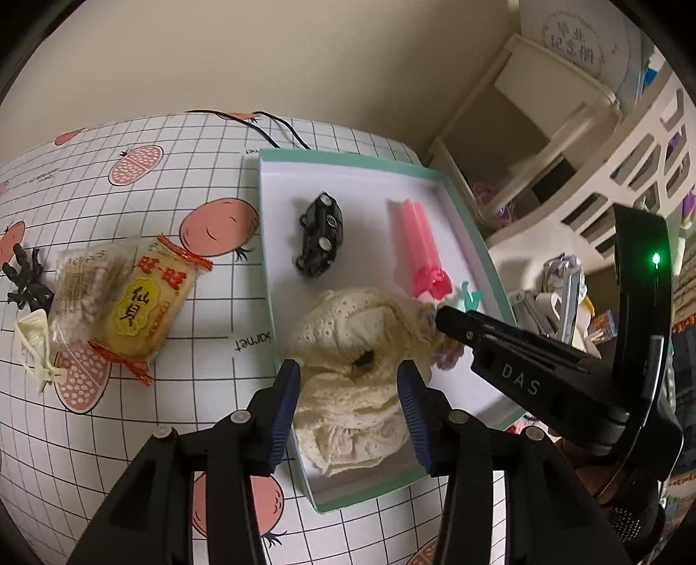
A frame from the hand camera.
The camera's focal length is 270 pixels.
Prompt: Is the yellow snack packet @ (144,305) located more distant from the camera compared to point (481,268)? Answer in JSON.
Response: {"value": false}

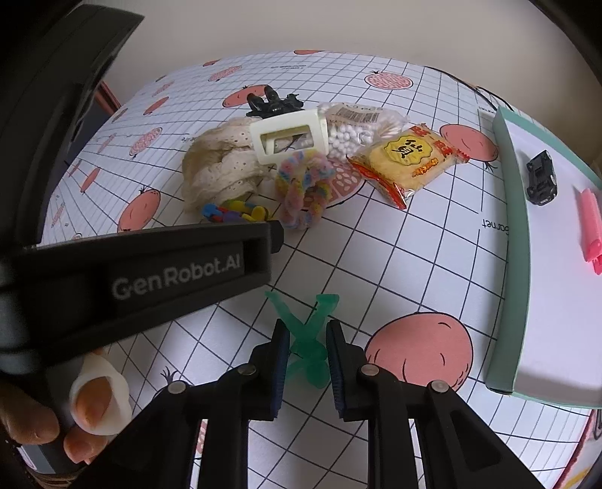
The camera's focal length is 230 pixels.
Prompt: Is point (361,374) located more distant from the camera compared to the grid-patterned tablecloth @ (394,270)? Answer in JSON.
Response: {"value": false}

